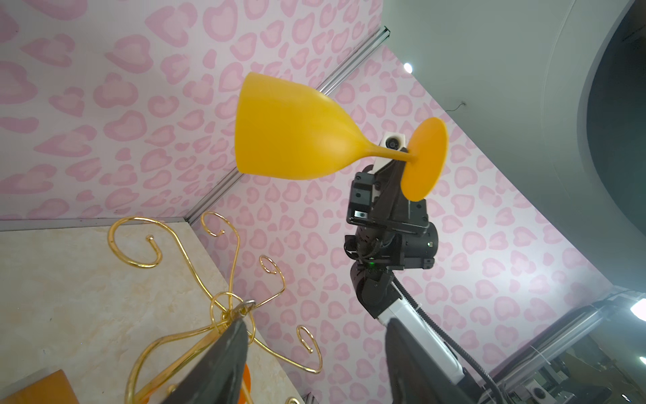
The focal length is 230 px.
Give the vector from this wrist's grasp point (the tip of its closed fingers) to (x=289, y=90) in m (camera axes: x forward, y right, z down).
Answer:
(0.080, -0.018, -0.131)

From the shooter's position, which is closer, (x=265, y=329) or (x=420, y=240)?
(x=420, y=240)

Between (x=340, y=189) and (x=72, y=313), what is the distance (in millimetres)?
699

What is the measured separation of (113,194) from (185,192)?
0.202 meters

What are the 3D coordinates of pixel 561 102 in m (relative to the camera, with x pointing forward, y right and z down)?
(1.542, 1.685, -0.633)

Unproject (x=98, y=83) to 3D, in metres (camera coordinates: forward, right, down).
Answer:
(0.360, -0.344, -0.177)

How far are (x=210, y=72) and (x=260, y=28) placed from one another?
0.140 m

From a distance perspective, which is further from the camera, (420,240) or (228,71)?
(228,71)

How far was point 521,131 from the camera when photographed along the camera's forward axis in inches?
75.73

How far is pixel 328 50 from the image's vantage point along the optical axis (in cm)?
68.7

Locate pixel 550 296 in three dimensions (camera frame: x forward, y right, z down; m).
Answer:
(0.686, 0.718, 0.267)

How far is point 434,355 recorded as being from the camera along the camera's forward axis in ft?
1.184

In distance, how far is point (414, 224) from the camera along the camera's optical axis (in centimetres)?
27.7

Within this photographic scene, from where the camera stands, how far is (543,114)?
167.9cm

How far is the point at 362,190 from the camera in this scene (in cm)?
31.9

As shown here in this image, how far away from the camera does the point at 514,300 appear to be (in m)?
0.703

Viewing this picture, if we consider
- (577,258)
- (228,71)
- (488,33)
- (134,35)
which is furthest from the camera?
(488,33)

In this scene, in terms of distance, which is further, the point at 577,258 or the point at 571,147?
the point at 571,147

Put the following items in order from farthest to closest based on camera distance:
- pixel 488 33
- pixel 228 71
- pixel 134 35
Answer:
1. pixel 488 33
2. pixel 228 71
3. pixel 134 35

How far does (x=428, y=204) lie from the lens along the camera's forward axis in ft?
2.510

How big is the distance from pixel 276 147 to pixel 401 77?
788mm

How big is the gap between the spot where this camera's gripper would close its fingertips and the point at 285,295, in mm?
780

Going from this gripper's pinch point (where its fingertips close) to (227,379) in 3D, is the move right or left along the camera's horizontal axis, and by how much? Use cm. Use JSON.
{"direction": "left", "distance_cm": 2.8}

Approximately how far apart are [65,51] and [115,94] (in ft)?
0.272

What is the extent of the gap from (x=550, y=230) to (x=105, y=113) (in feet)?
3.826

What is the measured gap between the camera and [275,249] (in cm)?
83.5

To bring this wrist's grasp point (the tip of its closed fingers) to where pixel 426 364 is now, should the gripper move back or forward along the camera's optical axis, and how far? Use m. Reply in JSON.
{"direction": "back", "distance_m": 0.027}
